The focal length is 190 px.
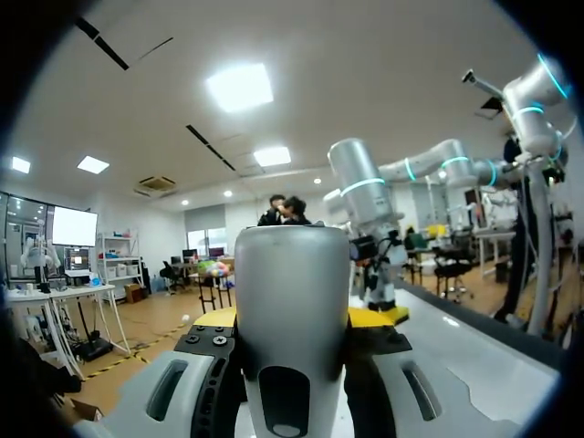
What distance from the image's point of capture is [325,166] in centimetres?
408.1

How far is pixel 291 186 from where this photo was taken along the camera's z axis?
485.6cm

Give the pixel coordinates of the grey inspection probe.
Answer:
(293, 274)

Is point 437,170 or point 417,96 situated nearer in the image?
point 437,170

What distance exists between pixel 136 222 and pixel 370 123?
555.3 cm

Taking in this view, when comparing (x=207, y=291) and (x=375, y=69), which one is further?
(x=207, y=291)

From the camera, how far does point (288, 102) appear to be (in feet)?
6.593

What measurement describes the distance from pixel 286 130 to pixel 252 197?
109.41 inches

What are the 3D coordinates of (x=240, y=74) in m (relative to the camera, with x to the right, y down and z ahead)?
(-0.522, -1.410, 1.336)

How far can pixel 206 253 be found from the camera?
4976 millimetres

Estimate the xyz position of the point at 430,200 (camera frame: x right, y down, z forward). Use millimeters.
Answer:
(3564, -679, 4243)

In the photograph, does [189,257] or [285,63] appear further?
[189,257]

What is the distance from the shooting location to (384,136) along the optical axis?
2.893 m

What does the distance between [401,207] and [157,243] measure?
6631 millimetres

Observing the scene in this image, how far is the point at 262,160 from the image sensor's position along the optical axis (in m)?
3.436

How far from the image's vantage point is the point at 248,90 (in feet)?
5.217

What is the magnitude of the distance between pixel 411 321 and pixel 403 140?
359.2cm

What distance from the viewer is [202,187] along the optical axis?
4118 millimetres
